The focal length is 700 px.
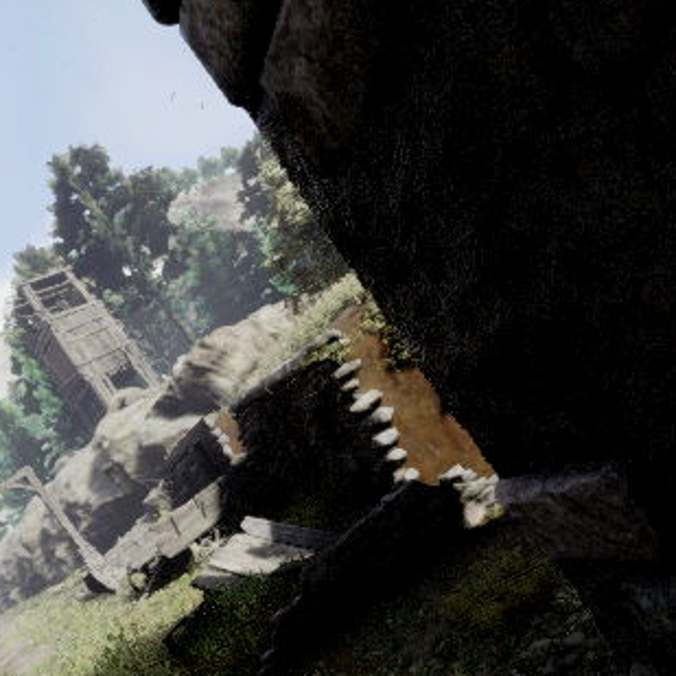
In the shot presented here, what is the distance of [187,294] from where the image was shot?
211 feet

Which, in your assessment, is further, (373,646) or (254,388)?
(254,388)

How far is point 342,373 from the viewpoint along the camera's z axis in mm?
9063

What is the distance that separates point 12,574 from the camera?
38.8 meters

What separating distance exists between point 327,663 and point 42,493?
2112 cm

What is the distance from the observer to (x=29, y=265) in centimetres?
4955

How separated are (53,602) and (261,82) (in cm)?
2559

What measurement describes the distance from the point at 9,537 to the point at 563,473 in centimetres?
4483

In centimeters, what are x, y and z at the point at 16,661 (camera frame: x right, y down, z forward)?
(-821, 831, 1692)

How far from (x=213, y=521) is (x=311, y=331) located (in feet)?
25.5

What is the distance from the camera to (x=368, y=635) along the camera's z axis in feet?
23.3

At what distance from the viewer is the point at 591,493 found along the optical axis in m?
2.16

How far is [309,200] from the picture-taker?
2.73m

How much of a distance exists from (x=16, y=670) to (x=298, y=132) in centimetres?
1740

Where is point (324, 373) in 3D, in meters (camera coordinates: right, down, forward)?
(-0.17, 0.56, 9.92)

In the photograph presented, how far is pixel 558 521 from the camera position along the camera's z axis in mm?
2375

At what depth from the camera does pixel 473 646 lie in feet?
18.9

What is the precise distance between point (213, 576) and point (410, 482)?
13.6 ft

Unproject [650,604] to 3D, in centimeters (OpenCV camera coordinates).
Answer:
(104, 89, 217)
